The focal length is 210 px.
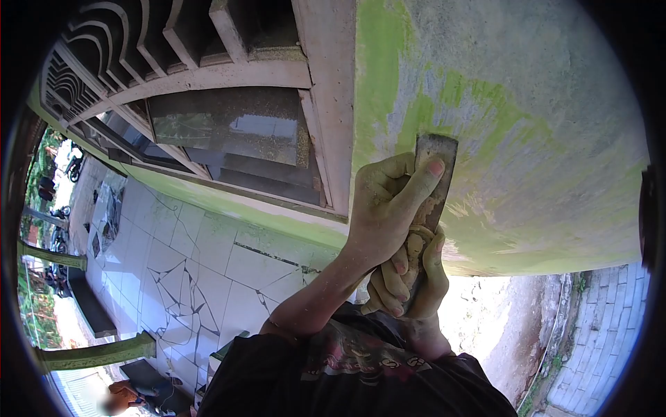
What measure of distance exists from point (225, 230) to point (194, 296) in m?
0.900

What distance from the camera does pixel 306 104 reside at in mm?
210

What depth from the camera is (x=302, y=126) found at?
27.3cm

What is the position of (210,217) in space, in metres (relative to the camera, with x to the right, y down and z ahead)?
(-1.369, -0.018, 2.140)

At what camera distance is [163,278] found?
6.618 ft

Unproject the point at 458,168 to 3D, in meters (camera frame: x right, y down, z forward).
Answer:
(0.132, -0.052, 0.187)

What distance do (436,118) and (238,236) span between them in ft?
7.381

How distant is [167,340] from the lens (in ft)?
6.188

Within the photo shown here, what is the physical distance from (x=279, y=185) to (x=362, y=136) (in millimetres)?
448

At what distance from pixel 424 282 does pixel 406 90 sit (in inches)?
6.80

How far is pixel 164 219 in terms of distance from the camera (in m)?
2.230

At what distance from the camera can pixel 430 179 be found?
15.9 centimetres

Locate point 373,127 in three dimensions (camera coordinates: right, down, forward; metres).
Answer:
(0.038, -0.082, 0.176)

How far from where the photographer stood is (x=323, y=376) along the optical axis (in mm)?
200

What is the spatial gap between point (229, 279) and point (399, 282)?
221.4 centimetres

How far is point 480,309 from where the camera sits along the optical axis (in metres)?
1.941

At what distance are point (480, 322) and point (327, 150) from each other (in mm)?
2783

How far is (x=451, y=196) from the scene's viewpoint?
25.5 centimetres
